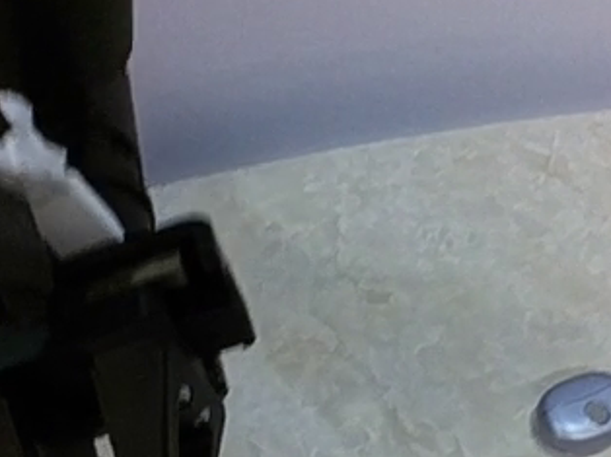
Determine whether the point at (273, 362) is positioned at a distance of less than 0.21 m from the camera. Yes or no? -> No.
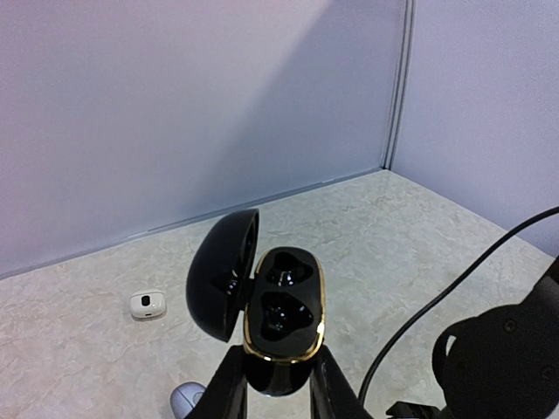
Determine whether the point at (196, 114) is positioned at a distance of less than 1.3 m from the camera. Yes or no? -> Yes.
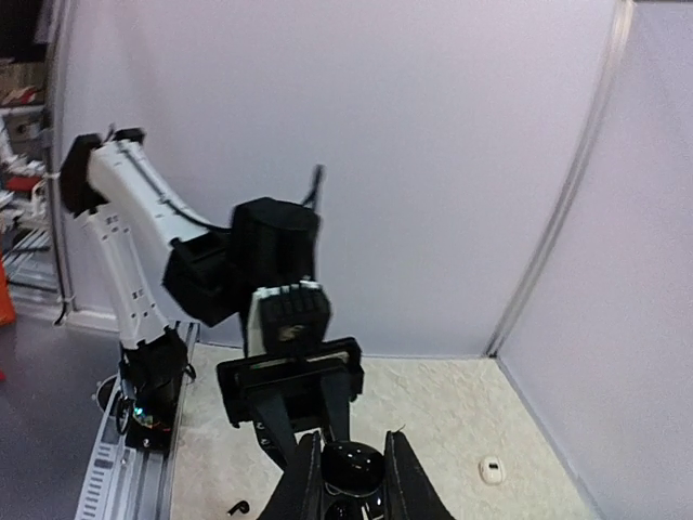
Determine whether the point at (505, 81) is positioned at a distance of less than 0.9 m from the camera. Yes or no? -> Yes.
